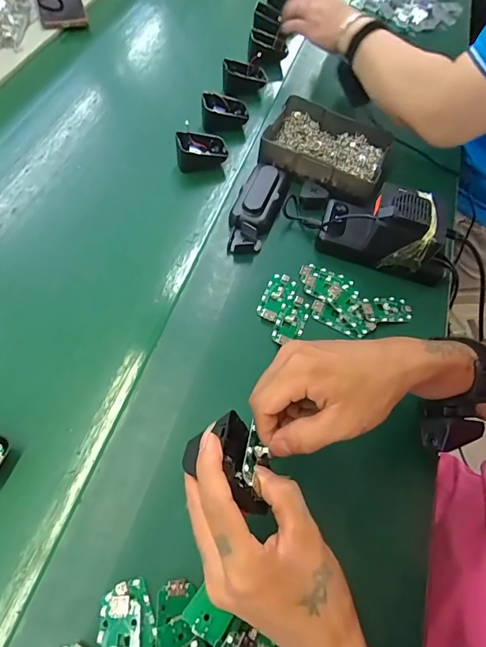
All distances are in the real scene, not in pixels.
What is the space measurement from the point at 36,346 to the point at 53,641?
12.08 inches

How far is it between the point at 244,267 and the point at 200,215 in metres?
0.10

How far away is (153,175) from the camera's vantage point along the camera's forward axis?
54.6 cm

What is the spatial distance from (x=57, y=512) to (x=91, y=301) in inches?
11.00

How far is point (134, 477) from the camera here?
35.1 centimetres

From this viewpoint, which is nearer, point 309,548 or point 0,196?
point 309,548

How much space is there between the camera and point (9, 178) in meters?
0.53

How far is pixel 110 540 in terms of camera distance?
33.0cm

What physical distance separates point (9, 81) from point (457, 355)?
769 mm

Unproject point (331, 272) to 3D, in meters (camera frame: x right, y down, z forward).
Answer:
(0.105, -0.061, 0.479)

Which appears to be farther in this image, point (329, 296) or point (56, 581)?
point (329, 296)

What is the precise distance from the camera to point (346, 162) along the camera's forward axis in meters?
0.55

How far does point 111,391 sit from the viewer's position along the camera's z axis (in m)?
0.40

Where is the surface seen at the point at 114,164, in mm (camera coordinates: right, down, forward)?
(-166, -206, 524)

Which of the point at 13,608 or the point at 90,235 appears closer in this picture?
the point at 13,608

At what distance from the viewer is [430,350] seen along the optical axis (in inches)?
12.09

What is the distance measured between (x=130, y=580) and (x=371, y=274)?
15.51 inches

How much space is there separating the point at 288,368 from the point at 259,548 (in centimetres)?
10.8

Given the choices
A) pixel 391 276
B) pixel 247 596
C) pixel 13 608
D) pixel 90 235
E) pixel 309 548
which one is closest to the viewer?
pixel 247 596

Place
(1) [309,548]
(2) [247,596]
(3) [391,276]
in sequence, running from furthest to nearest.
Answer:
1. (3) [391,276]
2. (1) [309,548]
3. (2) [247,596]

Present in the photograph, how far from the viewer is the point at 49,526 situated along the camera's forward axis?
1.103 feet

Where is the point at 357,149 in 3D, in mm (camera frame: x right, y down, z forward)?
(160, -242, 563)

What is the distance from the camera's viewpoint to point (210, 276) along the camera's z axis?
46.7cm
